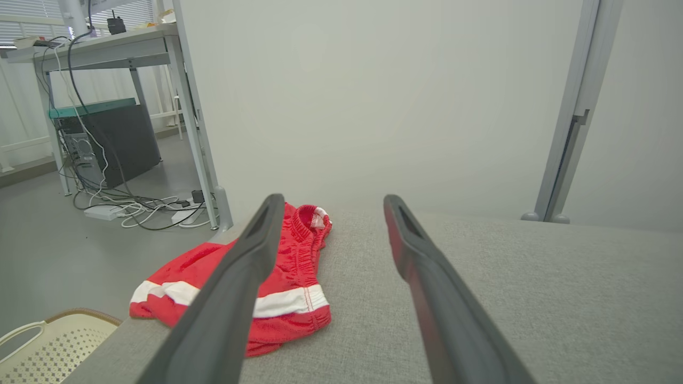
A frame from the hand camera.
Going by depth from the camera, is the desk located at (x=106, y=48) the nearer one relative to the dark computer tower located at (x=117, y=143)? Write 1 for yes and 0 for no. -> 1
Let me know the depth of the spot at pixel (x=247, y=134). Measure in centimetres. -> approximately 81.0 cm
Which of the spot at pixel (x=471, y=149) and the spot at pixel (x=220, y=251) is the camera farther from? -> the spot at pixel (x=471, y=149)
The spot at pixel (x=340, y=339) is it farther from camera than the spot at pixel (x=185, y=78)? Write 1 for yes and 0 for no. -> 0
